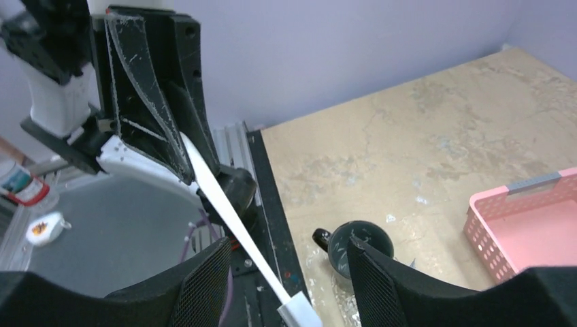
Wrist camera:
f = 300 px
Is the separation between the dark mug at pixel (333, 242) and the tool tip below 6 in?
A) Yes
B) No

B) No

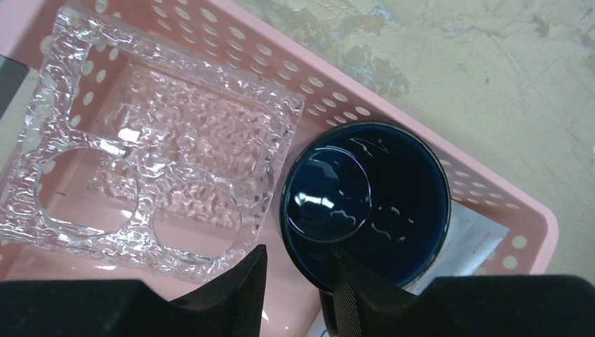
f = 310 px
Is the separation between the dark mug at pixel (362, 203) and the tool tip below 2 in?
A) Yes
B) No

B) No

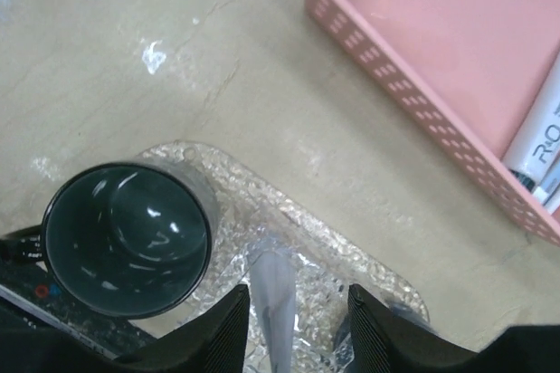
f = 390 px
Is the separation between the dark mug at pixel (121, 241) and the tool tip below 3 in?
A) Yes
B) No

B) No

